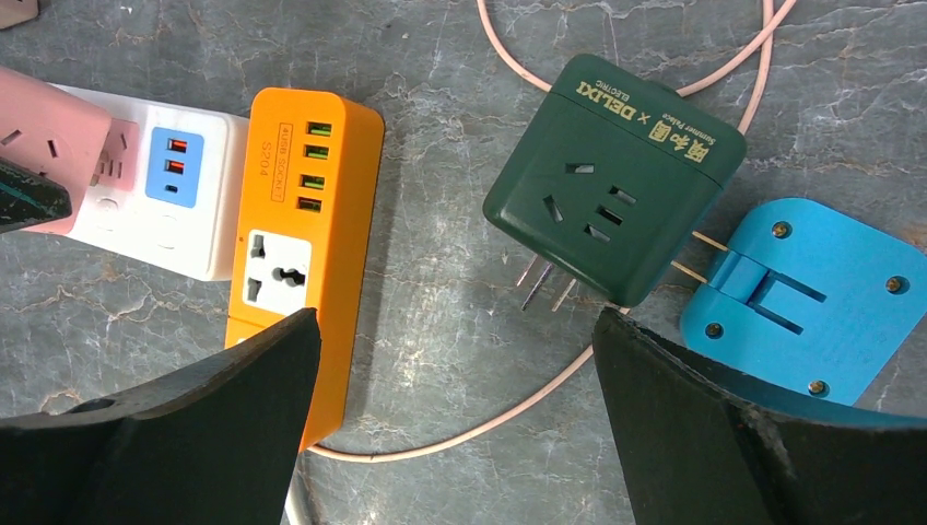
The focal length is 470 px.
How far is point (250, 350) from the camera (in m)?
0.11
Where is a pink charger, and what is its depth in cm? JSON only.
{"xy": [53, 125], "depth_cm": 18.9}
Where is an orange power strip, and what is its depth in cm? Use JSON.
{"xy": [314, 133], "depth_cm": 19.4}
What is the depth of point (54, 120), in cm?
18.9
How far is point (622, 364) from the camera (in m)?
0.12
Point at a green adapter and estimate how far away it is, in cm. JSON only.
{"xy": [625, 159], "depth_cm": 13.1}
